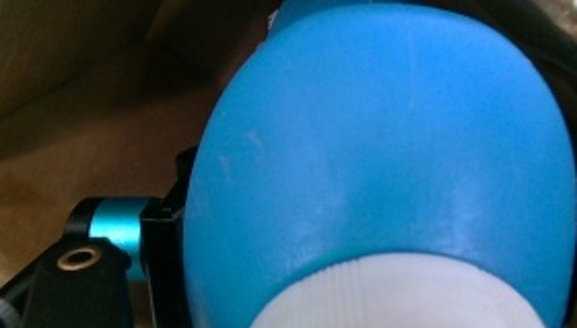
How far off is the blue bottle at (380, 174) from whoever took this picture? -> 6.1 cm
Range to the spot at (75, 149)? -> 12.7 cm
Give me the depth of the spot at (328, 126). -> 6.3 cm
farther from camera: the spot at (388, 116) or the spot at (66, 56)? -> The spot at (66, 56)
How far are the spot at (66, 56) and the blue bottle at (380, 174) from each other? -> 11.0 cm
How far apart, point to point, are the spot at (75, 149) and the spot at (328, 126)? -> 9.2 cm
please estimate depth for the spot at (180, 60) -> 22.3 cm
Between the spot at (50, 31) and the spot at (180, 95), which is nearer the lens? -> The spot at (50, 31)
